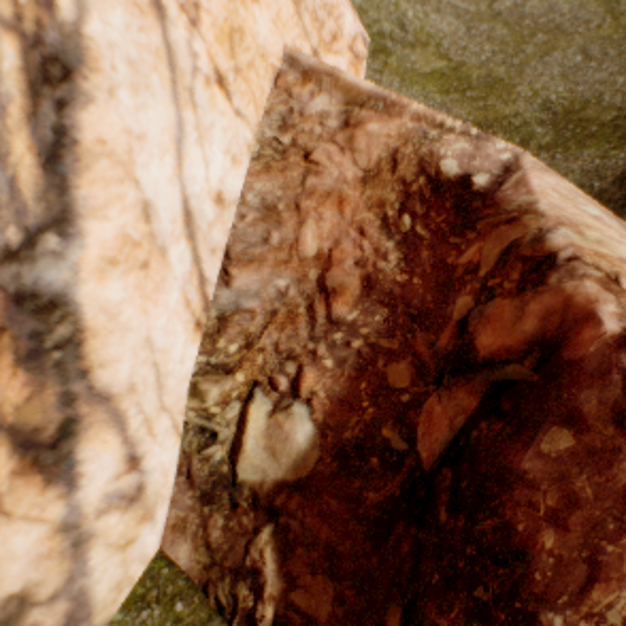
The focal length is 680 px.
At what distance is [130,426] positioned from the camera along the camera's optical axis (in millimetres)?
5719

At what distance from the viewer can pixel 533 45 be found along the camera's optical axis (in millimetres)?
10448

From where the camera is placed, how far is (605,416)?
12.0 feet

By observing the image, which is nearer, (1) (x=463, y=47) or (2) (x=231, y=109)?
(2) (x=231, y=109)

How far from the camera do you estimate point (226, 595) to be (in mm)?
5236

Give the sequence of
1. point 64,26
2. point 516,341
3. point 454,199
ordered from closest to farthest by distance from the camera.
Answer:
point 516,341 → point 64,26 → point 454,199

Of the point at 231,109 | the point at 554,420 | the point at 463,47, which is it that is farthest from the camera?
the point at 463,47

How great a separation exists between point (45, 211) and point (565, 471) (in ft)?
13.1

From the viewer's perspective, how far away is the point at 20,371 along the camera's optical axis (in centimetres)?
504

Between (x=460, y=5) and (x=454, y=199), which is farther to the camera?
(x=460, y=5)

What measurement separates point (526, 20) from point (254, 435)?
8.75 meters

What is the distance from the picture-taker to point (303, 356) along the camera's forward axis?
20.2 feet

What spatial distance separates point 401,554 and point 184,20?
5.16m

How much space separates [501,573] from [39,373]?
11.3 feet

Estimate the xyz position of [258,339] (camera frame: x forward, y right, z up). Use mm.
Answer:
(6464, -440, -263)

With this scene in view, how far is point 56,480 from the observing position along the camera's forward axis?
5213 millimetres

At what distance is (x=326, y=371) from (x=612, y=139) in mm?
4992

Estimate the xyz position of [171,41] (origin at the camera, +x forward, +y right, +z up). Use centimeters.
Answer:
(660, -117, 239)

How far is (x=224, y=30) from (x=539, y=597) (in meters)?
6.21

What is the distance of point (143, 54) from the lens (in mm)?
6247

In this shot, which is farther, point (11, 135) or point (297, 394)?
point (297, 394)

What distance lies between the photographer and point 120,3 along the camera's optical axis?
604 cm

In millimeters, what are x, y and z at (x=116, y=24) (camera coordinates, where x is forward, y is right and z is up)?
(5972, -1474, 2260)
